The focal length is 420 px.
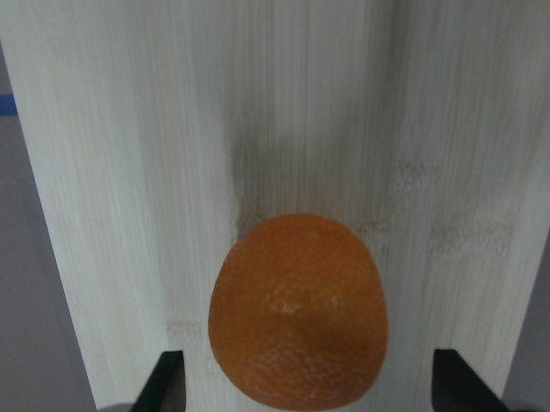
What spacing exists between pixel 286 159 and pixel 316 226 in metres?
0.036

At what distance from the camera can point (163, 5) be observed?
165 millimetres

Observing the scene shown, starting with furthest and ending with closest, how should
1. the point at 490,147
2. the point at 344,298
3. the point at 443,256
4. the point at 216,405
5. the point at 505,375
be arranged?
the point at 216,405
the point at 505,375
the point at 443,256
the point at 490,147
the point at 344,298

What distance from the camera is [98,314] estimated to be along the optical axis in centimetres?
23.2

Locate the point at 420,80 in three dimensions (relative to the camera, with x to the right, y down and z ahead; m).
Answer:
(0.059, -0.051, 0.172)

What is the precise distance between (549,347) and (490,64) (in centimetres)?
16.1

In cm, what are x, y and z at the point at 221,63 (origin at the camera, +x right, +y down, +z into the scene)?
(-2.2, -5.8, 17.3)

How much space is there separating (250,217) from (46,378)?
17.6cm

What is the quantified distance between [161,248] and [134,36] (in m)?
0.099

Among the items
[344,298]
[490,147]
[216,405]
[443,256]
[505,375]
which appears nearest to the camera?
[344,298]

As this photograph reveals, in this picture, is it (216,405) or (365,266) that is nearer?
(365,266)

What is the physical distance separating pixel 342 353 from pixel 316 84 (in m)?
0.105

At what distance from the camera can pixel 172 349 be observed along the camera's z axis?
0.239 m

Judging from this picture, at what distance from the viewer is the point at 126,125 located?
18.6 cm

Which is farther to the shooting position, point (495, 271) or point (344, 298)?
point (495, 271)

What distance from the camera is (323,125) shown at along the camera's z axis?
7.14 inches

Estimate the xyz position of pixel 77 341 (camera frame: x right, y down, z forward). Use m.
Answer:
(-0.116, 0.079, 0.247)

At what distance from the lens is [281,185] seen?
0.636 ft

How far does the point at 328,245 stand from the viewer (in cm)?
15.9

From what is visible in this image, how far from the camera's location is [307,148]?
18.6cm

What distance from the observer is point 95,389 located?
257mm

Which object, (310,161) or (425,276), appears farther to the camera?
(425,276)

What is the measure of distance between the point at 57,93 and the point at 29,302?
12.4 cm
